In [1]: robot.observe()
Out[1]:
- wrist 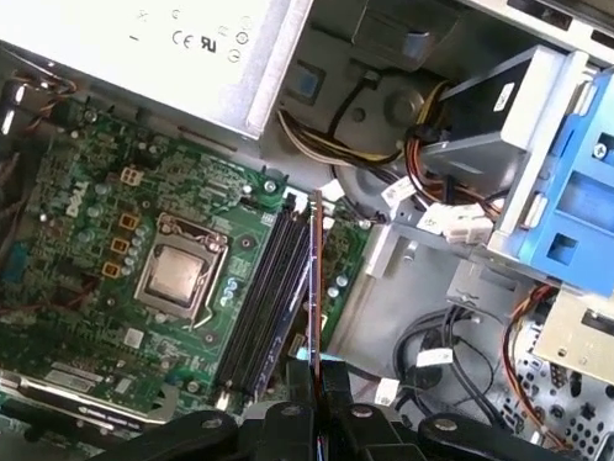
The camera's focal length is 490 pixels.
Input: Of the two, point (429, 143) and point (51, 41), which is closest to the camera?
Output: Point (51, 41).
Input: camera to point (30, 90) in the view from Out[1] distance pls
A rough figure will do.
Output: 27 cm.
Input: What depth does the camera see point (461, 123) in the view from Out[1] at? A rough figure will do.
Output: 26 cm.
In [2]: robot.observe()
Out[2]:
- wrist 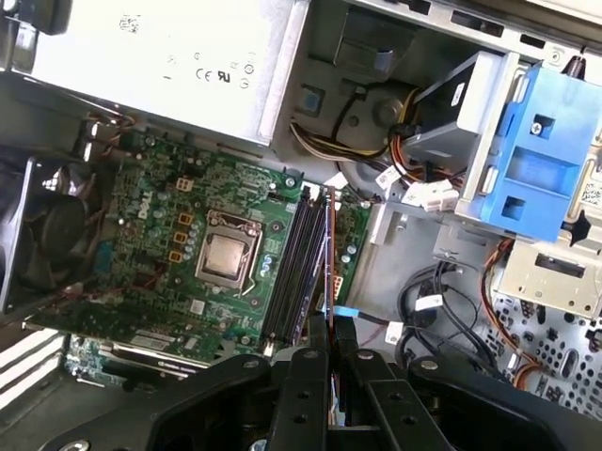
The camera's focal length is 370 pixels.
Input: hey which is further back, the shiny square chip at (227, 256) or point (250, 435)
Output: The shiny square chip at (227, 256).
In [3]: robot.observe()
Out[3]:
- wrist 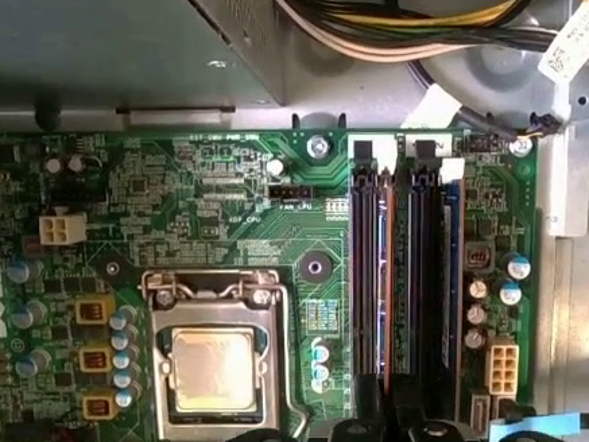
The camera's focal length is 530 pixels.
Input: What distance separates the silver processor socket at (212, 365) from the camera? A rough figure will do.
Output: 20 cm.
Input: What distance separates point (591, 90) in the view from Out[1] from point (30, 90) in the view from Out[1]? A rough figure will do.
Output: 28 cm.
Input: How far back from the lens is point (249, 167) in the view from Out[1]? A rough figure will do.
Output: 35 cm.
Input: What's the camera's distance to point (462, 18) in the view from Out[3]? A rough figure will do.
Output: 18 cm.
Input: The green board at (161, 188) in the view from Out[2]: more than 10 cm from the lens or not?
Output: Yep.
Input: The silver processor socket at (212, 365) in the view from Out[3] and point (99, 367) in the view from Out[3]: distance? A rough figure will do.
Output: 4 cm.
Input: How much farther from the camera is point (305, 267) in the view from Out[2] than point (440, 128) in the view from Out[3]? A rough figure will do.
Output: 16 cm.
